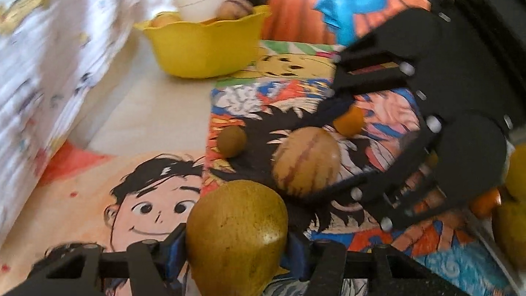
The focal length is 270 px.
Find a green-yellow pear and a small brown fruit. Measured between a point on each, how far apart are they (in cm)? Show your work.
Green-yellow pear: at (238, 241), depth: about 11.6 cm
Small brown fruit: at (231, 141), depth: about 23.9 cm
Gap in the image plane: about 5.4 cm
Depth gap = 23.9 - 11.6 = 12.3 cm
Total distance = sqrt(gap in the image plane^2 + depth gap^2) = sqrt(5.4^2 + 12.3^2) = 13.4 cm
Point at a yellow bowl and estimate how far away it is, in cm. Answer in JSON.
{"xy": [203, 48], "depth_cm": 34.5}
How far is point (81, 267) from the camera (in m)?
0.081
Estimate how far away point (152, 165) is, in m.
0.245
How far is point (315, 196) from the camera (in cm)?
18.2
